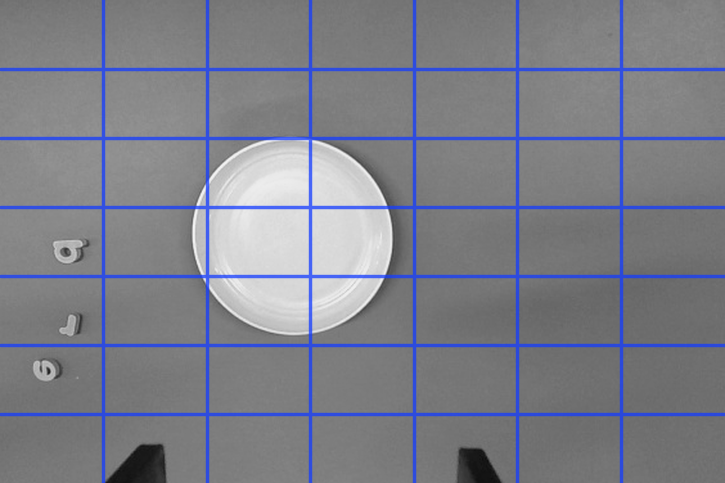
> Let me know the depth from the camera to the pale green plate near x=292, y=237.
514mm.
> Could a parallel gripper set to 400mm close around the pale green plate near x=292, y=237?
Yes.
